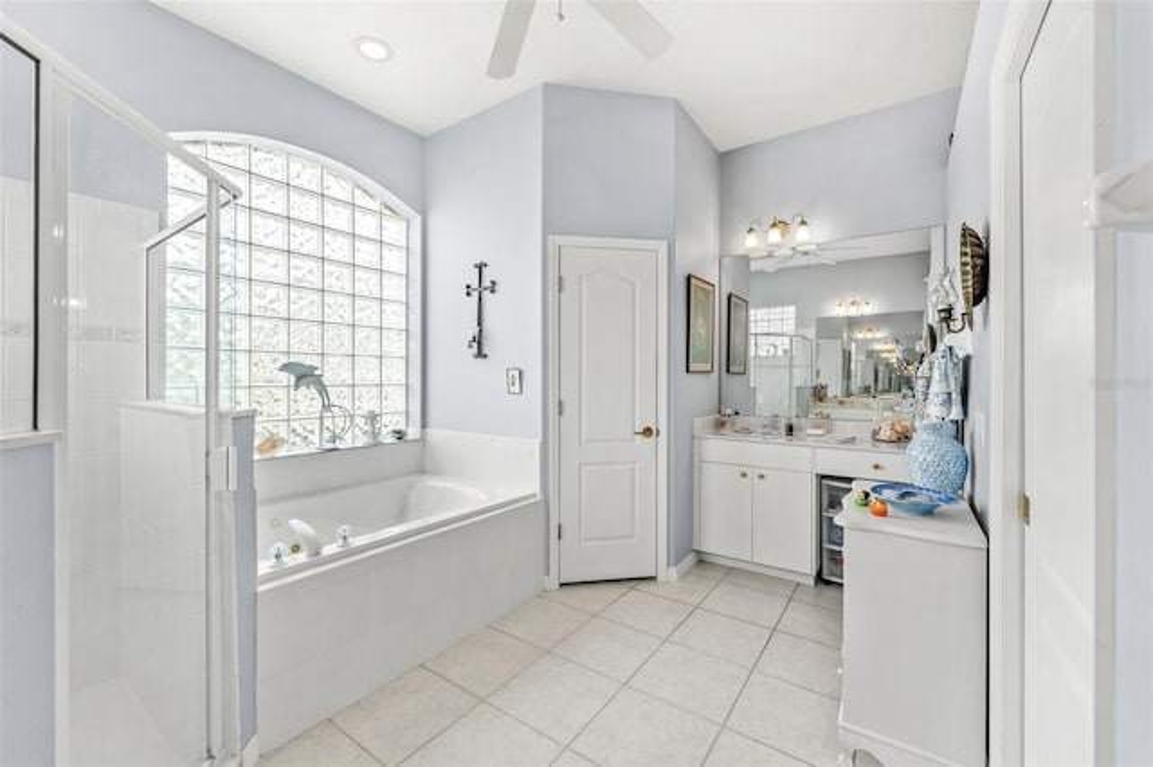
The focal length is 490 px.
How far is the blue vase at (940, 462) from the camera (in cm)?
183.4
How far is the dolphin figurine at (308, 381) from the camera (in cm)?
287.6
